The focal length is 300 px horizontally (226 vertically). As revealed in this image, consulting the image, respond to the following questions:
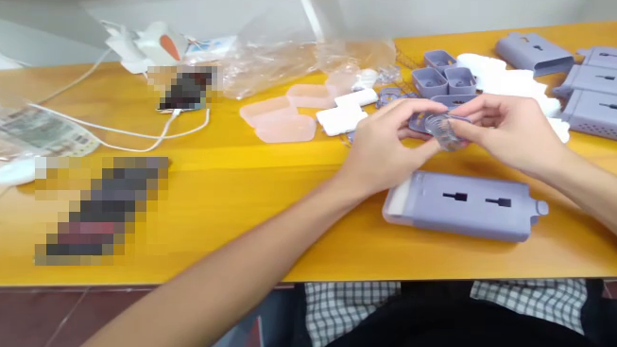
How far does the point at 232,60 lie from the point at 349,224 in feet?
1.612

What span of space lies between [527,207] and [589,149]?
17.2cm

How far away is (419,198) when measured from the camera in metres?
0.287

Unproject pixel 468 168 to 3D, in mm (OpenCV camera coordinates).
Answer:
(187, -4, 328)

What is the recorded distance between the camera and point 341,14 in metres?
0.826

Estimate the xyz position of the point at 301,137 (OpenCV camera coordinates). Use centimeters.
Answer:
(-0.8, -6.8, 43.7)

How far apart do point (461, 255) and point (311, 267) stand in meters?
0.145

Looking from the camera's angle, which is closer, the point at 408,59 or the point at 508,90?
the point at 508,90

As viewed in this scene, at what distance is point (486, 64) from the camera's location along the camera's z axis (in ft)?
1.307

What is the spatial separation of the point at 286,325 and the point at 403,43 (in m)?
0.644

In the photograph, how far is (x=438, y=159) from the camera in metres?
0.350

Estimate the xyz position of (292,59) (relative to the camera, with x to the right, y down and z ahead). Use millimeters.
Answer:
(-31, -272, 548)

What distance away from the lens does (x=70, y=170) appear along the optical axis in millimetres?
540

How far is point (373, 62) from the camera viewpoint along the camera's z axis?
1.520ft

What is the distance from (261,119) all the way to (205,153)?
0.103 m

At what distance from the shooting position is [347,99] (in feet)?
1.438

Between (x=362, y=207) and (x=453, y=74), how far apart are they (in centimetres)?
31.6

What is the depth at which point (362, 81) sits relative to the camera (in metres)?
0.449

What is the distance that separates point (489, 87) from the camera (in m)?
0.368
